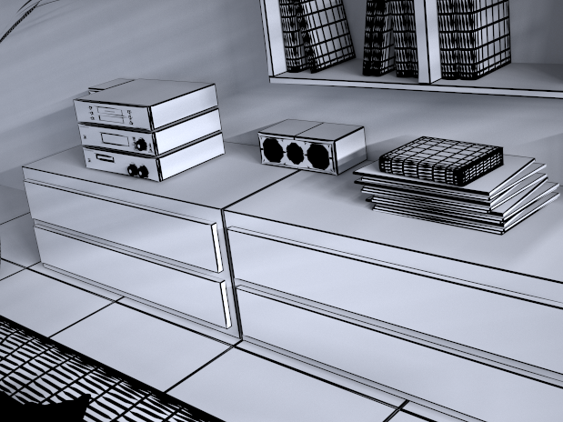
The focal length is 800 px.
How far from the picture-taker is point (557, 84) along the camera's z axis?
1994 mm

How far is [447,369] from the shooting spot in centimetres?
207

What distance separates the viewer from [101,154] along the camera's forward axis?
9.55ft

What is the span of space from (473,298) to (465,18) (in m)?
0.71

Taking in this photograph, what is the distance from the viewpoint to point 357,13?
253 cm

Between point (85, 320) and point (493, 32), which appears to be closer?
point (493, 32)

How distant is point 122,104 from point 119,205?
13.8 inches

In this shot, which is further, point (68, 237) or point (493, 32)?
point (68, 237)

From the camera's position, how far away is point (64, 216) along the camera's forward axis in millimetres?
3030

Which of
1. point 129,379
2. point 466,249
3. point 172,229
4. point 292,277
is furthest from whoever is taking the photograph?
point 172,229

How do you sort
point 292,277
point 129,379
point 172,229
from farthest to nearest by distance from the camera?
point 172,229, point 292,277, point 129,379

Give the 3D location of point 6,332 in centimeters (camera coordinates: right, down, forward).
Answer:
(-57, 25, 164)

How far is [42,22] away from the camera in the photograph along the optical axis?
145 inches

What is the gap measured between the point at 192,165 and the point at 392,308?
1.03 meters

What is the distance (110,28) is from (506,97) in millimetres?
1778

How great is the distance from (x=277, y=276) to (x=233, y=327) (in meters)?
0.35

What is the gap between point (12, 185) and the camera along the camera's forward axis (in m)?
4.41

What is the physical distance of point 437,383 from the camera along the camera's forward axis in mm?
2110

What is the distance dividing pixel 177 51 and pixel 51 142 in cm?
117

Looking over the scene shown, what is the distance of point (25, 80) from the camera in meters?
3.95

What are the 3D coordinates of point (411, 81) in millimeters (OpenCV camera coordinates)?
(353, -354, 2206)

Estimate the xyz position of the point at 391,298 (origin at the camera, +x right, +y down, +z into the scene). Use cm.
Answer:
(28, 22, 211)
